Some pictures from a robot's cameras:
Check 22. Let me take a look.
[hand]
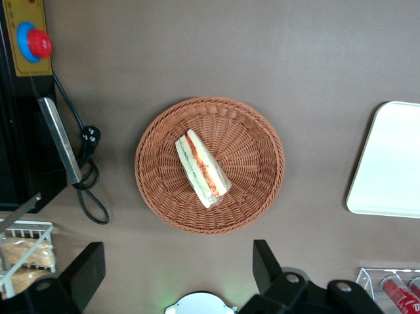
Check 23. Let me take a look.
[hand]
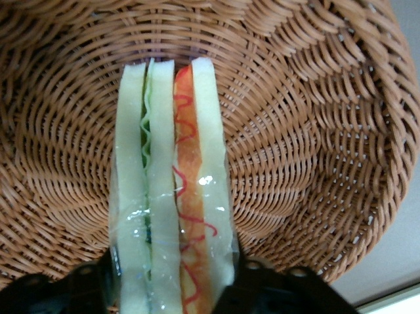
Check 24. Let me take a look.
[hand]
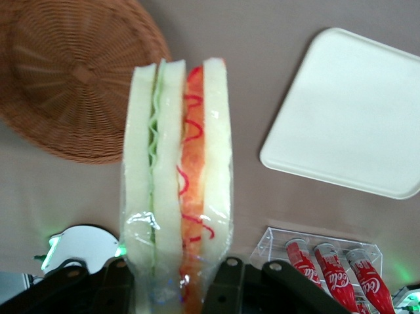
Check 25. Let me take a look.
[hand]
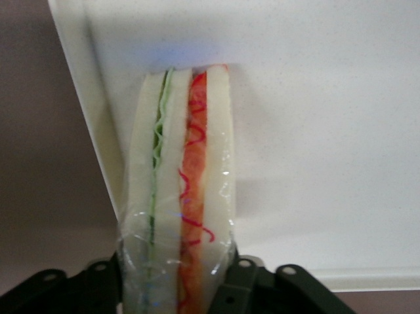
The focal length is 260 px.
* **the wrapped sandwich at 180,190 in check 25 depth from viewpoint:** 4 in
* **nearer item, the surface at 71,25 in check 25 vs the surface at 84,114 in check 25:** the surface at 71,25 in check 25
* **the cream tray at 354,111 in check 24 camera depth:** 18 in
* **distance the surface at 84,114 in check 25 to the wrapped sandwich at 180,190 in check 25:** 3 in
